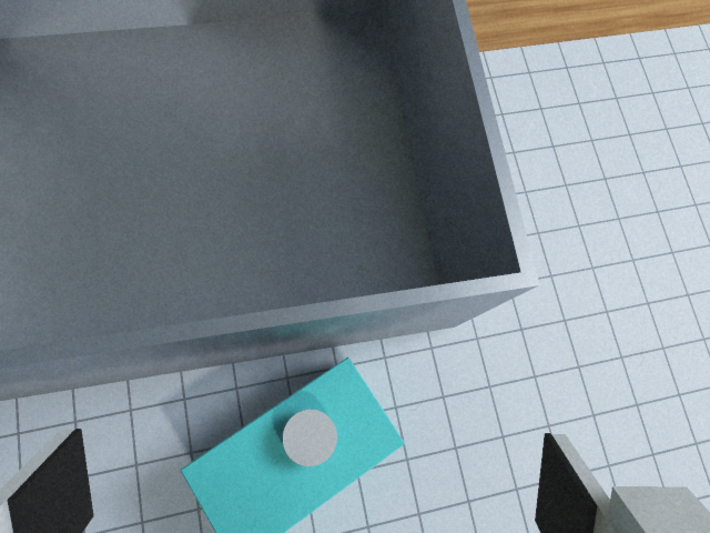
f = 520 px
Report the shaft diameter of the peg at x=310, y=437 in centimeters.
~1.9 centimeters

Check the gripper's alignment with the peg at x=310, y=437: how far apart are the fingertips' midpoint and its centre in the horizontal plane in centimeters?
~0.5 centimeters

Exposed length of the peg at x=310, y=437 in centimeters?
~0.7 centimeters

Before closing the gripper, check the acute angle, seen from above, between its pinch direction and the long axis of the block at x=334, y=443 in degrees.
~34°

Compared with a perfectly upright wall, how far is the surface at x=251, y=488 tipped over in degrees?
~90°

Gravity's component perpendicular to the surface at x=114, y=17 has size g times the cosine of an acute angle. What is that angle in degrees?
~90°

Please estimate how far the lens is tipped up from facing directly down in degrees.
~16°

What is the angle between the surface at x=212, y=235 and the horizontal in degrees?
~0°

